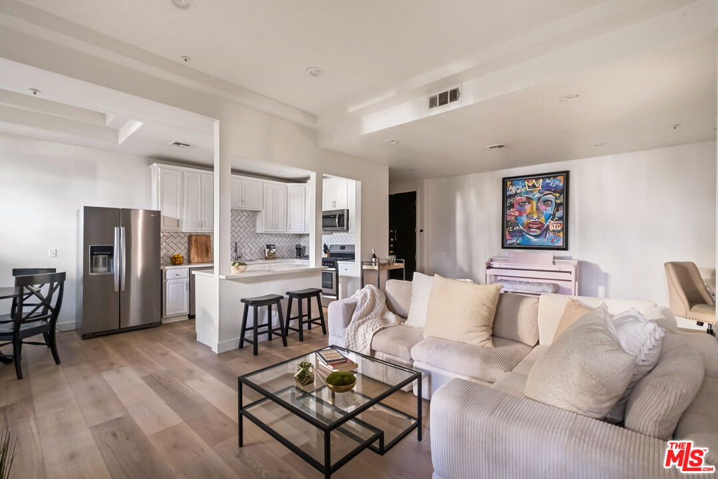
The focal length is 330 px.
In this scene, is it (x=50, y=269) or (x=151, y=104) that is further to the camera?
(x=50, y=269)

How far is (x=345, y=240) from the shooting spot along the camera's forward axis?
6734 millimetres

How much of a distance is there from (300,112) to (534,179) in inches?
157

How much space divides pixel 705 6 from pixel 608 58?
1.63 ft

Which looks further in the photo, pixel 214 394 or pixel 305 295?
pixel 305 295

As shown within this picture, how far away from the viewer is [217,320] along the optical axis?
351 cm

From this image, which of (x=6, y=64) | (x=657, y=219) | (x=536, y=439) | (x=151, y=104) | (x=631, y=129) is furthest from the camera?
(x=657, y=219)

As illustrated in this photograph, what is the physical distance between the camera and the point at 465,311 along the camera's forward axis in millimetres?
2449

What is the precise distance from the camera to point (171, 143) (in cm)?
443

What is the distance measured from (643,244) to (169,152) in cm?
685

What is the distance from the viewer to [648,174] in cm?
460

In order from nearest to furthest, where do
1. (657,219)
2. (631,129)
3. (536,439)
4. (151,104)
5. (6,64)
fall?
(536,439) → (6,64) → (151,104) → (631,129) → (657,219)

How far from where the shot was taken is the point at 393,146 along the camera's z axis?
4.43 metres

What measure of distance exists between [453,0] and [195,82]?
235cm

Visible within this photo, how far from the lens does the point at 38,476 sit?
1677 mm

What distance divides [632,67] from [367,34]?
1918 mm

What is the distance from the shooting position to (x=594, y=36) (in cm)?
240

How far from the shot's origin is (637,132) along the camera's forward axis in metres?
3.83

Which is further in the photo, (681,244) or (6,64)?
(681,244)

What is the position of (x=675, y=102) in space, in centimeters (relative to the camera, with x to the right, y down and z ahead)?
(281, -121, 296)

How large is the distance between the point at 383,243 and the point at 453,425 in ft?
14.5

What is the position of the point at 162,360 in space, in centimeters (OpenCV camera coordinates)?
(-191, 117, 324)

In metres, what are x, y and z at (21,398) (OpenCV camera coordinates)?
(-2.48, 1.17, 2.46)
